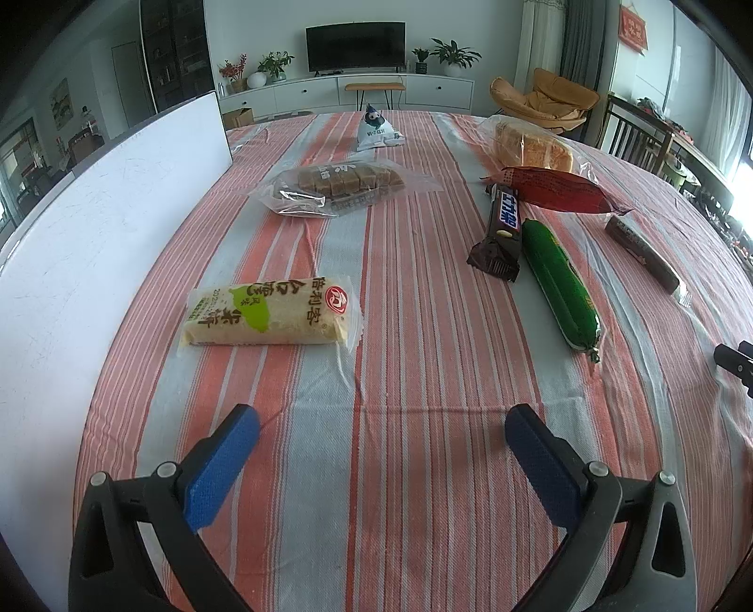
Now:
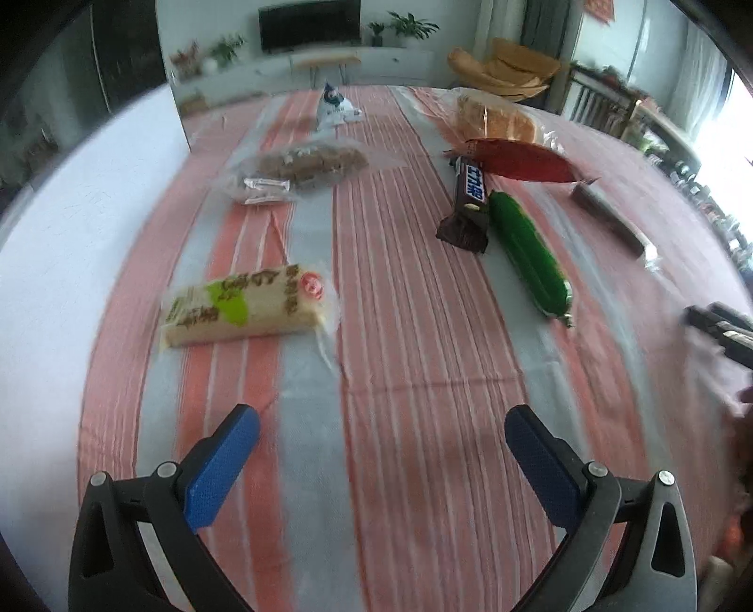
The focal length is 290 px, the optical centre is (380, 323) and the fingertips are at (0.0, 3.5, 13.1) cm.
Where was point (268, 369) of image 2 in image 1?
[283, 377]
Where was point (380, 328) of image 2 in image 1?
[401, 349]
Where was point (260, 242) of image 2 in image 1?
[291, 252]
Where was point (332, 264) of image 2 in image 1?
[360, 281]
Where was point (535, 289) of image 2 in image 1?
[563, 320]
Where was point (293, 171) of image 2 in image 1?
[330, 187]
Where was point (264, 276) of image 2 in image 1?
[290, 285]
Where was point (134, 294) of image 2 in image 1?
[162, 290]
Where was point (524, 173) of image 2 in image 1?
[559, 202]
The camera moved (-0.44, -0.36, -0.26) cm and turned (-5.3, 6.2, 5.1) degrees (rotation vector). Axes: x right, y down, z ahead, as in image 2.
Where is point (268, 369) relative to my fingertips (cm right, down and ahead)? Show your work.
Same point in image 1: (283, 377)
Lens distortion: too large to triangulate
Depth by eye ≈ 13.2 cm
Right of the camera ≈ -5.4 cm
Down from the camera ≈ 2.2 cm
Offset = (right, down, depth) - fingertips = (-5.4, 2.2, 13.2) - (0.0, 3.5, 13.1) = (-5.4, -1.3, 0.1) cm
Is that point where the fingertips would close? no
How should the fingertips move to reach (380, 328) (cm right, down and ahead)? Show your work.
Same point in image 1: (401, 349)
Lens distortion: small
With the camera's turn undone = (401, 349) rotated by (5.3, -6.2, -5.1) degrees = (371, 322)
Disparity in x = 371 - 380 = -9 px, too small to triangulate
Depth by eye ≈ 14.6 cm
Right of the camera = (x - centre x) * depth / focal length = (380 - 380) * 14.6 / 290 = 0.0 cm
Down from the camera = (y - centre y) * depth / focal length = (328 - 323) * 14.6 / 290 = 0.3 cm
Offset = (right, down, depth) - fingertips = (0.0, 0.3, 14.6) - (0.0, 3.5, 13.1) = (0.0, -3.2, 1.5) cm
Is that point where the fingertips would close? no
